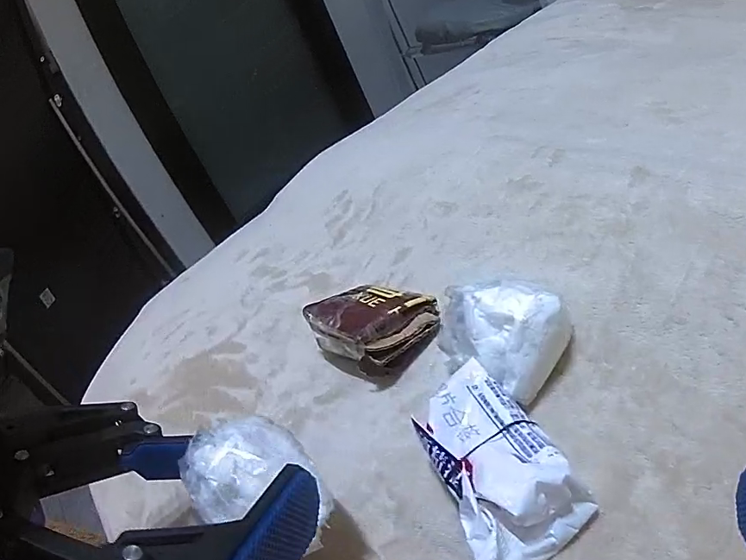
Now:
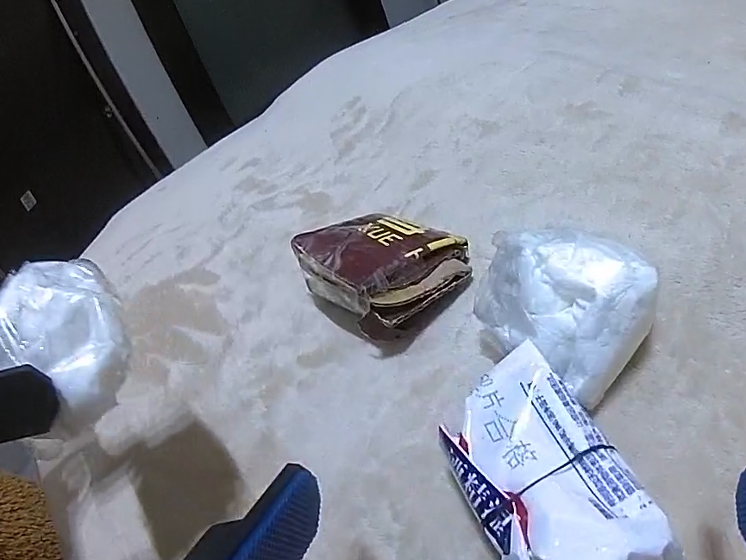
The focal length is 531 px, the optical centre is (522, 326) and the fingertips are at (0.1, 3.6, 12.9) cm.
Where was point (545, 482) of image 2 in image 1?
[484, 446]
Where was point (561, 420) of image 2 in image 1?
[495, 406]
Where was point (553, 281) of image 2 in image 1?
[485, 315]
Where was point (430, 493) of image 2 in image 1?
[416, 480]
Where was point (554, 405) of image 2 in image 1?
[489, 398]
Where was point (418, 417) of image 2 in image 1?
[406, 428]
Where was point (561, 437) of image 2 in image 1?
[495, 417]
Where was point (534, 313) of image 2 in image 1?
[476, 339]
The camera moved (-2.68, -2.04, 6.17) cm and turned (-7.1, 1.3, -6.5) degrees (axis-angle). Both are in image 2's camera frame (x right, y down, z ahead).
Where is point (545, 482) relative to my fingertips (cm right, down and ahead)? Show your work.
In image 1: (484, 446)
Lens distortion: small
Without the rotation = (484, 446) rotated by (7.1, -1.3, 6.5) degrees = (463, 373)
Shift in y = 373 − 482 = -109 px
Pixels from centre = 373 − 326 = 47 px
Depth = (focal length × move down − pixels from centre × move ahead) / shift = (531 × (-2.04) − 47 × 6.17) / (-109) = (-1083.24 − 289.99) / (-109) = -1373.23 / (-109) = 12.6 cm
Right of the camera = (x − centre x) × depth / focal length = (545 − 522) × 12.6 / 531 = 0.5 cm
Down from the camera = (y − centre y) × depth / focal length = (482 − 326) × 12.6 / 531 = 3.7 cm
Offset = (right, down, depth) − fingertips = (0.5, 3.7, 12.6) − (0.1, 3.6, 12.9) = (0.4, 0.1, -0.3) cm
Is that point where the fingertips would close? yes
